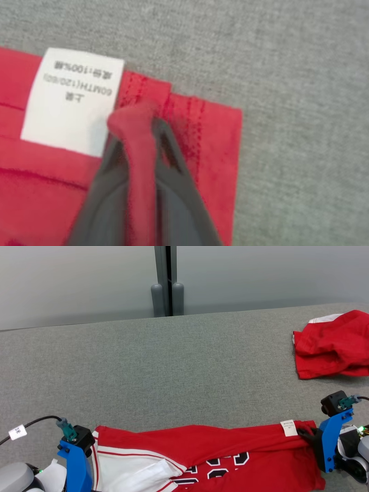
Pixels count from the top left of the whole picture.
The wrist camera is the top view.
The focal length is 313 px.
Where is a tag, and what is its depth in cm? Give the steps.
Pixel: (75, 99)
Edges: (61, 147), (83, 51)
Apparent span = sqrt((83 - 61)^2 + (147 - 51)^2) = 98 px
Real span: about 3.2 cm
Distance = focal length * real span / apparent span = 313 * 3.2 / 98 = 10.2 cm
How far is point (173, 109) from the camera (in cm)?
9.9
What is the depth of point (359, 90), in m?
0.104
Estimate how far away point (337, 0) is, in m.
0.108
